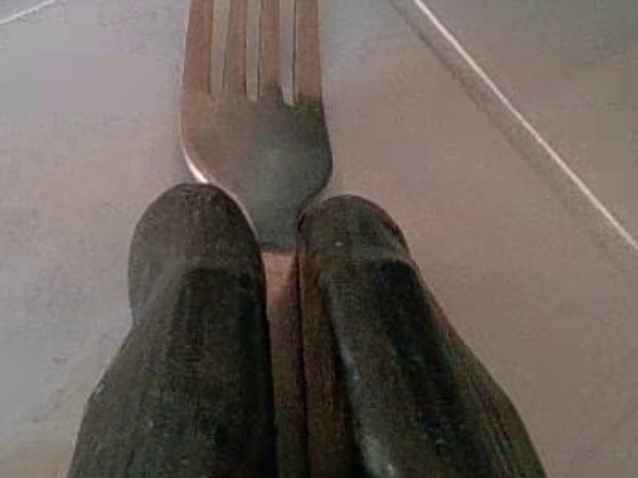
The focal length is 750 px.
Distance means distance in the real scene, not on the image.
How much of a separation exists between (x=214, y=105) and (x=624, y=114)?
2.65 inches

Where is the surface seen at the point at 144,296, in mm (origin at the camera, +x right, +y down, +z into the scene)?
(-23, 8, 94)

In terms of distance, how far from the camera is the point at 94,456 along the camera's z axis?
6.1cm

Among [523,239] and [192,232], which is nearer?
[192,232]

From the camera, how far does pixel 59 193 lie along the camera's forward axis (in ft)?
0.34

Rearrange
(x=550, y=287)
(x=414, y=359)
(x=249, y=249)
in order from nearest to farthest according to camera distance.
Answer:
1. (x=414, y=359)
2. (x=249, y=249)
3. (x=550, y=287)

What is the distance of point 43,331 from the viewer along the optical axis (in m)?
0.09

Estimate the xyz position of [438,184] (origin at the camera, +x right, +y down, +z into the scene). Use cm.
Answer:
(1.8, -0.8, 11.4)

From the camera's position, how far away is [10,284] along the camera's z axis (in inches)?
3.76

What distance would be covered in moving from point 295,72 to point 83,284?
4.8 cm

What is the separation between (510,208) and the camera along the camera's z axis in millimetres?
115

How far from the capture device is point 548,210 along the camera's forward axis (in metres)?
0.12

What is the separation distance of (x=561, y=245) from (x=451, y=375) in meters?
0.05

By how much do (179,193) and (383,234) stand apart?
30 mm

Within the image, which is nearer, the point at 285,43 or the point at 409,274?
the point at 409,274

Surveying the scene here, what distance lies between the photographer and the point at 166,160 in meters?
0.11

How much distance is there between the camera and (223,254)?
3.31 inches
